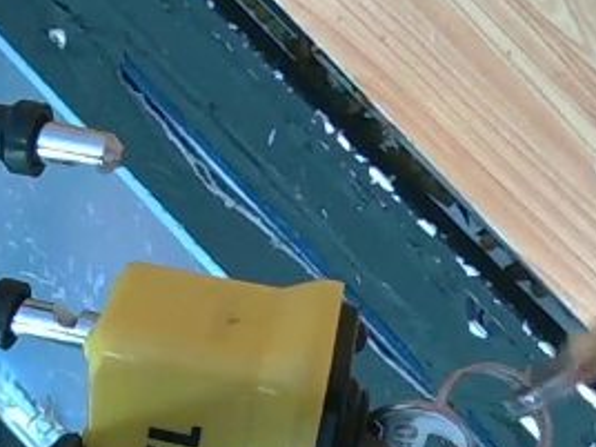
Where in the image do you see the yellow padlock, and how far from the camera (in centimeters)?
[219, 421], 12.9 centimeters

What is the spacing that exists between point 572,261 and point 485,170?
0.127 feet

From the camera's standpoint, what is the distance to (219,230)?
1.377ft

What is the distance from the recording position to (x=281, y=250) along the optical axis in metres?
0.394

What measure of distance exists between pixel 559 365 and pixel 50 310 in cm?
22.6

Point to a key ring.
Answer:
[477, 425]

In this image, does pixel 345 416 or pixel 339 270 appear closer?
pixel 345 416

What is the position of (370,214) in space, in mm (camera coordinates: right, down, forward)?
(26, -2, 354)

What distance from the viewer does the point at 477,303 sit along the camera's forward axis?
1.104 ft

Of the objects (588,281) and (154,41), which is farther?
(154,41)

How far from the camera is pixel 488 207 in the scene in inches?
12.24

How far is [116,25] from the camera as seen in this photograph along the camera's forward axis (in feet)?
1.303

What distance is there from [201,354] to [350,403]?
0.078ft

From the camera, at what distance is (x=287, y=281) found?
0.402 meters

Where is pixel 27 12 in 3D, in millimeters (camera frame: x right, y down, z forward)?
(-121, -93, 434)

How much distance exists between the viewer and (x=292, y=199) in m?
0.380

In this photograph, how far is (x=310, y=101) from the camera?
0.346 metres
